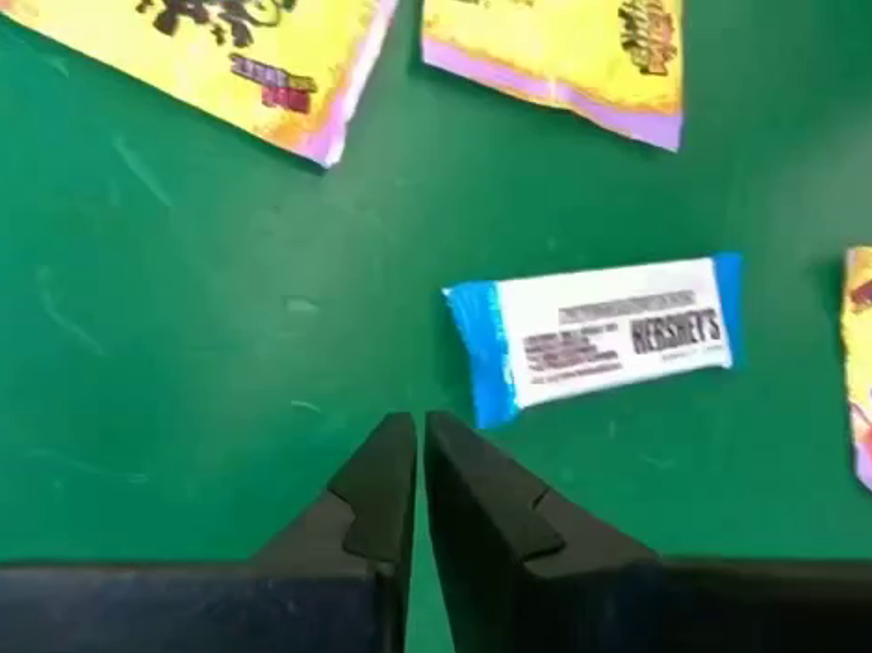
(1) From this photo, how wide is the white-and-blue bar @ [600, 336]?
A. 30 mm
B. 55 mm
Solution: A
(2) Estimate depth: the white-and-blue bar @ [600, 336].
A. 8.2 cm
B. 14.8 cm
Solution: B
